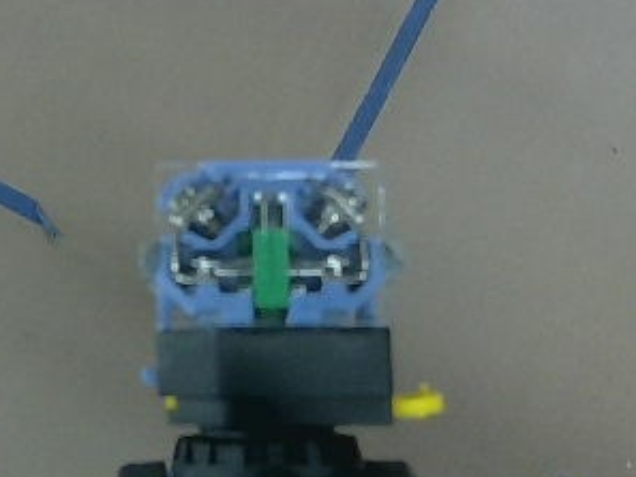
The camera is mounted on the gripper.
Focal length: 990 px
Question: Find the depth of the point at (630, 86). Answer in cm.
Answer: 49.6 centimetres

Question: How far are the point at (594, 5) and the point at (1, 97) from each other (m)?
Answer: 0.300 metres

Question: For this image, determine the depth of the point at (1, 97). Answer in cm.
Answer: 47.3 centimetres

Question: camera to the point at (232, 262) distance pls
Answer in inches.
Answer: 5.5 inches

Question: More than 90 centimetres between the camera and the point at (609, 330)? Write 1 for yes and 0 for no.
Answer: 0

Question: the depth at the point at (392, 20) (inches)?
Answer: 19.7 inches

